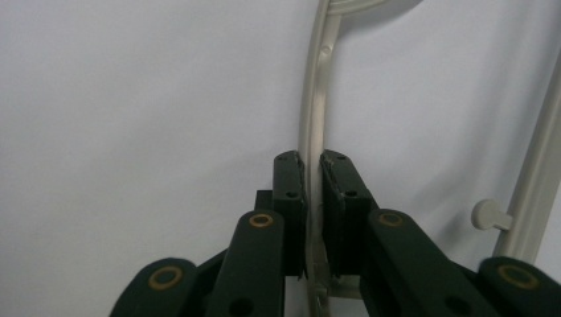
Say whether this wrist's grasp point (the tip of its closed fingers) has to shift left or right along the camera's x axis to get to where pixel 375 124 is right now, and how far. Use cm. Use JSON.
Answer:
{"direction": "right", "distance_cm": 2.8}

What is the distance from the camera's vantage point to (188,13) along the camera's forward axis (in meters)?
0.125

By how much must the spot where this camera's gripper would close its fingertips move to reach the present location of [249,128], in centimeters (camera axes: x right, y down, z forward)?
(-2.2, -1.9, 0.1)

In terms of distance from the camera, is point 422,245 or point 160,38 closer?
point 422,245

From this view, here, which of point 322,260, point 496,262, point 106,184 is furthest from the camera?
point 106,184

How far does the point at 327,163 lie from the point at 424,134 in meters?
0.050

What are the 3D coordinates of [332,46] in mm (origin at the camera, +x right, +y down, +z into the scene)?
(18, -40, 102)

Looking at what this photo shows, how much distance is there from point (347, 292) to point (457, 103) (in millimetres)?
86

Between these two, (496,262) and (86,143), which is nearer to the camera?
(496,262)

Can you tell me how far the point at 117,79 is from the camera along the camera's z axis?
0.120 meters

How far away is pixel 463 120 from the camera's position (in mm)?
113

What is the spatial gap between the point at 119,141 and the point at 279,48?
0.249ft

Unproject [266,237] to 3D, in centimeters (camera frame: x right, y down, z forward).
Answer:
(-0.3, 1.8, 6.6)

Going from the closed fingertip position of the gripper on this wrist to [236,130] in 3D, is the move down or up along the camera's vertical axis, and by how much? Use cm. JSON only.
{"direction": "up", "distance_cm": 1.9}

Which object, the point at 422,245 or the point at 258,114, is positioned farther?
the point at 258,114

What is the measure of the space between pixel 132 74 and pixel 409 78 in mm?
115

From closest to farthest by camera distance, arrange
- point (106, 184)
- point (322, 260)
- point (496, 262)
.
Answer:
point (496, 262)
point (322, 260)
point (106, 184)

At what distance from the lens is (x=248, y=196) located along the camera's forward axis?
4.30 inches

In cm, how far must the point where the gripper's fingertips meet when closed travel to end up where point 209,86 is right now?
5.4

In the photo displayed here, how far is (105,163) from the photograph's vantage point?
4.44 inches

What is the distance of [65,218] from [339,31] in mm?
125

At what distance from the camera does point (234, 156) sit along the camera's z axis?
0.113m

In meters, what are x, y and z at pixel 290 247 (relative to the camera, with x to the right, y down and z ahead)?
(0.003, 0.025, 0.079)

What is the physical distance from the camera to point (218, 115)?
116 mm

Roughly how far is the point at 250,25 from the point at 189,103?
0.043m

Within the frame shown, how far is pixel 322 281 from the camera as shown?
0.289 ft

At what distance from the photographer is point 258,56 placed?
0.396 feet
